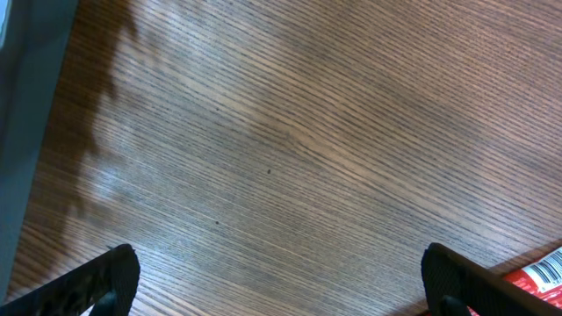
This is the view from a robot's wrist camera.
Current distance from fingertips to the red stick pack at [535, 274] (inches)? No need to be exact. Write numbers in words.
Six inches.
